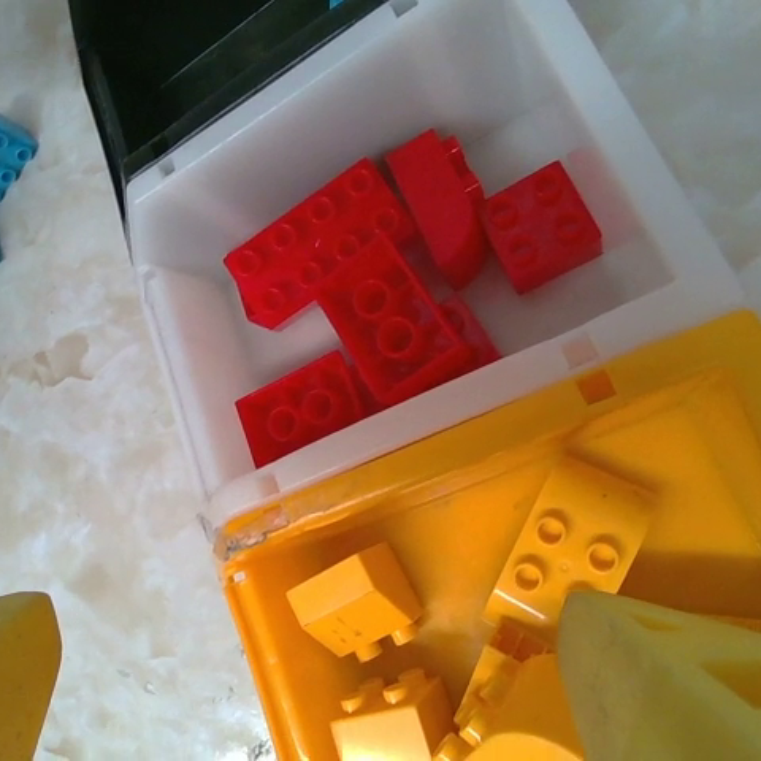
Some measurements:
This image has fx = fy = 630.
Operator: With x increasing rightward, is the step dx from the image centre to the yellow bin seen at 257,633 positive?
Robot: no
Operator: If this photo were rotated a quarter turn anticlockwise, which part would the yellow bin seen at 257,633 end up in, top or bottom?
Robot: bottom
